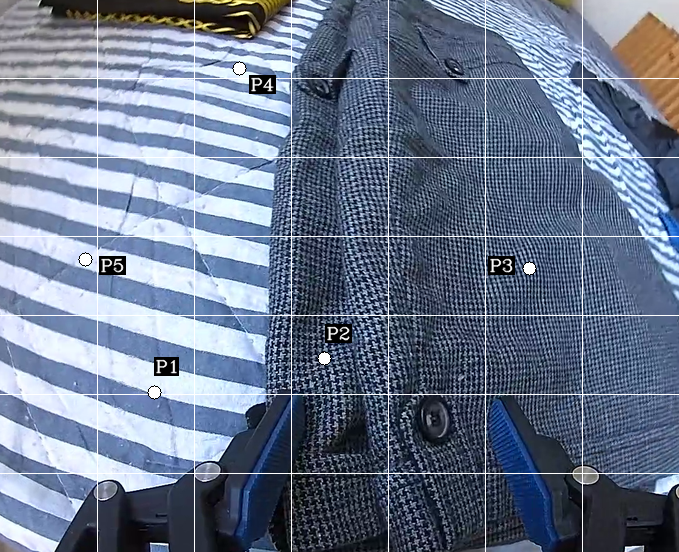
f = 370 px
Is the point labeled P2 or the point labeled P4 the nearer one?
The point labeled P2.
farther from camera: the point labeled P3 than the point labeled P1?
Yes.
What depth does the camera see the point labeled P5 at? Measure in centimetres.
Approx. 16 cm.
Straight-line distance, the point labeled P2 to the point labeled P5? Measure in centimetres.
Approx. 13 cm.
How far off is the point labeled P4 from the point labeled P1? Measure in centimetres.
Approx. 23 cm.
